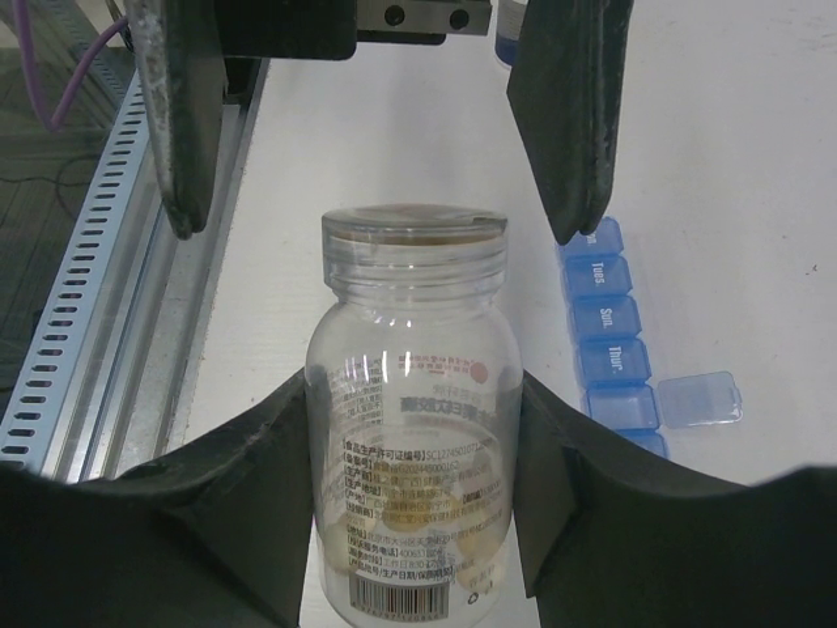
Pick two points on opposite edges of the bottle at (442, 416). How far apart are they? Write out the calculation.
Actual span ≈ 4.7 cm
Edge pixels: (309, 416), (518, 416)
Span in the image = 518 - 309 = 209 px
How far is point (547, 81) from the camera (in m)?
0.120
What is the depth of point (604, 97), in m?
0.103
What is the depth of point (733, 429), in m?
0.301
